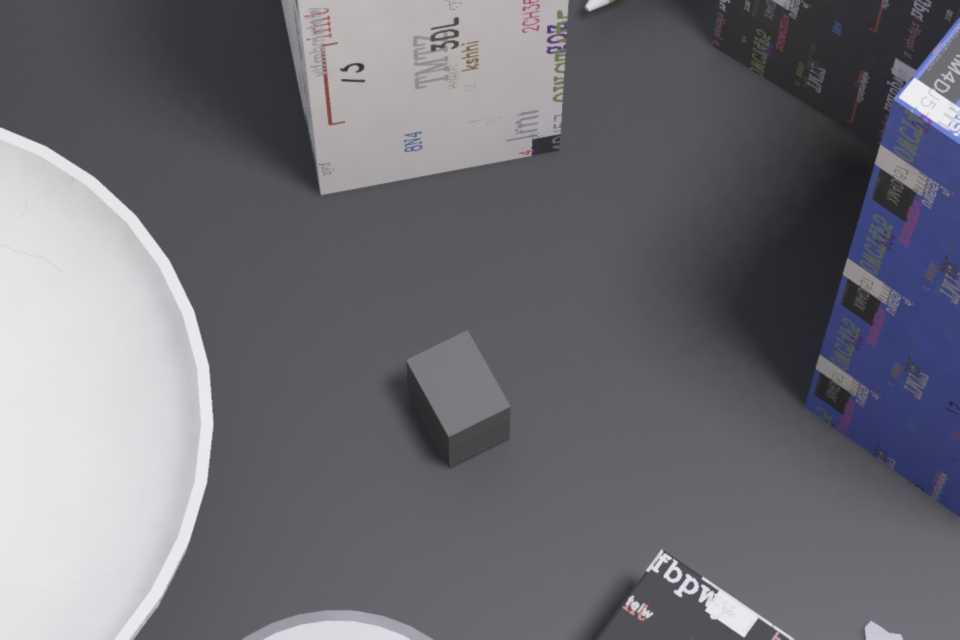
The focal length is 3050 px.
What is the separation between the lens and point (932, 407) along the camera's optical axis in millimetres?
783

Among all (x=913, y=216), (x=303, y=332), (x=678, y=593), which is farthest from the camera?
(x=303, y=332)

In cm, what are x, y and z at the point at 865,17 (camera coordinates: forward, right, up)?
(81.3, 10.3, 8.1)

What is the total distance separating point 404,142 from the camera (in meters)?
0.845

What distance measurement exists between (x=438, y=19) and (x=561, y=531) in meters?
0.146

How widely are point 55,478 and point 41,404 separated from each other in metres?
0.022

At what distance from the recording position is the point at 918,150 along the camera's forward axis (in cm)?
67.4

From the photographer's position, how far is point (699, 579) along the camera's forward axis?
31.03 inches

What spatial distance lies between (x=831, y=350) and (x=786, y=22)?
10.1 centimetres

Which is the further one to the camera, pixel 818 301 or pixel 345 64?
pixel 818 301

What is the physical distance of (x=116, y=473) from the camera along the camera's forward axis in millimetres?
823

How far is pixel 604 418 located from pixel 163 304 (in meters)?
0.126

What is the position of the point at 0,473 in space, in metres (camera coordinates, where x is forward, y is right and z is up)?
(0.831, -0.131, -0.042)

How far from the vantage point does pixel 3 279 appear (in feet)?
2.762

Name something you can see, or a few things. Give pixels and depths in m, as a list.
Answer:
- block [458,399]: 0.815 m

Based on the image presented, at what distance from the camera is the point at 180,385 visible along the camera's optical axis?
31.83 inches

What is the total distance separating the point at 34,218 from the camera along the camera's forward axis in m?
0.833

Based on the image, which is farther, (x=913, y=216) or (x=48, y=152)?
(x=48, y=152)
